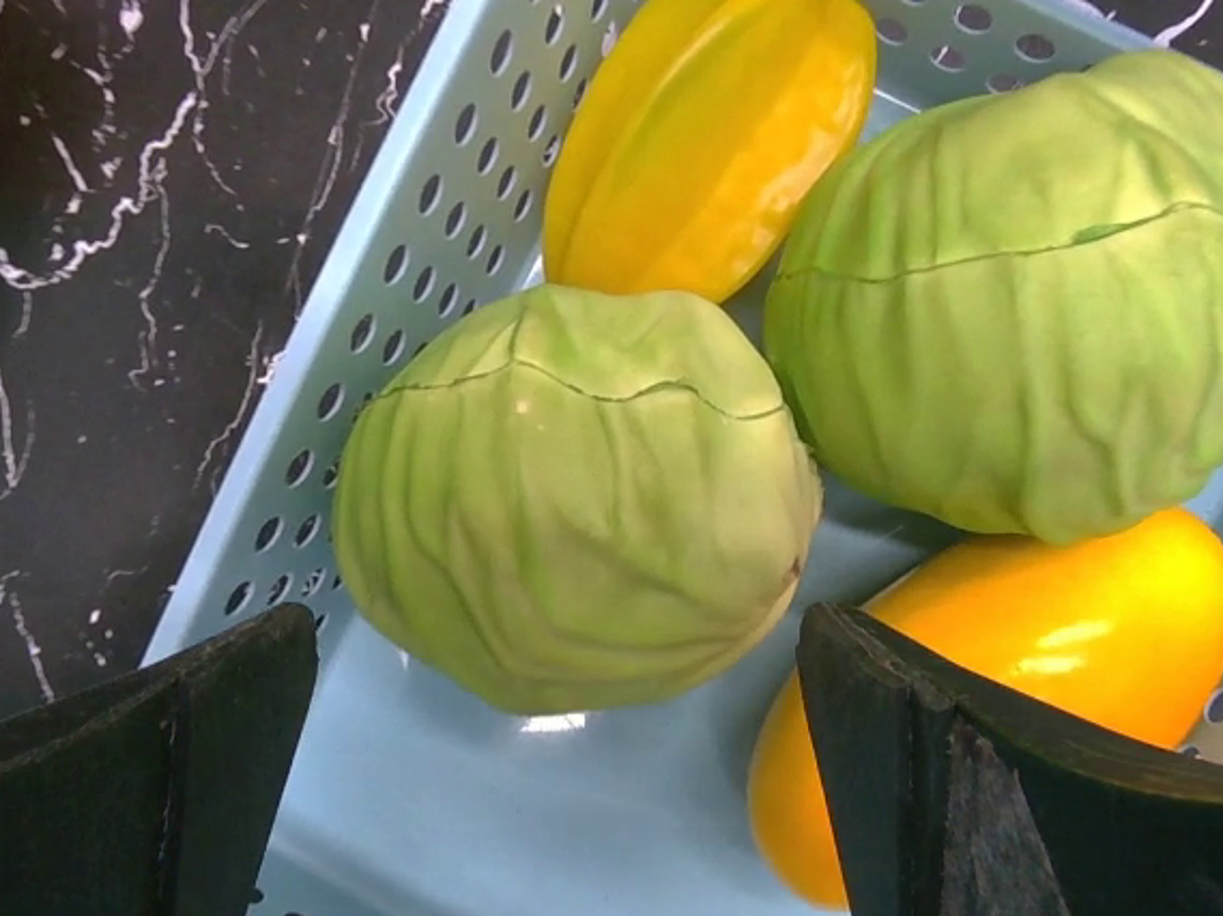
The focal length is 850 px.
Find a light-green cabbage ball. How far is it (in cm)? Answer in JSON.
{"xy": [1028, 306], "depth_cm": 12.6}
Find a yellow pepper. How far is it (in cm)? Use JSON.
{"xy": [718, 108], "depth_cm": 17.9}
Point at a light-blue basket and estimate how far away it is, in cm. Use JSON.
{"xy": [480, 869], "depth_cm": 23.9}
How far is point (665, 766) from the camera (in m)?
0.23
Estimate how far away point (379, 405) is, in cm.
15.2
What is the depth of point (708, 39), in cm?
17.2
